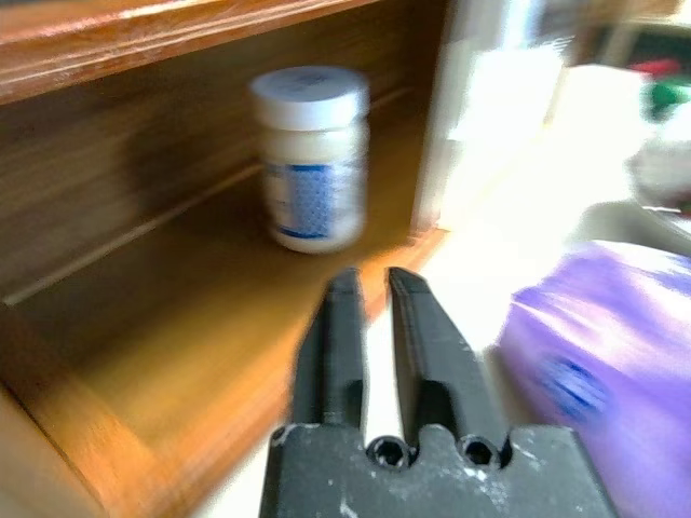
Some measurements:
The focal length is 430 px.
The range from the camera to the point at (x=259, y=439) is 16.5cm.
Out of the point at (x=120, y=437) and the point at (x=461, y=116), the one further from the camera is the point at (x=461, y=116).
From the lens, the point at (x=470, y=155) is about 28.4cm away.
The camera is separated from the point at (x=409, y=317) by 8.6cm.
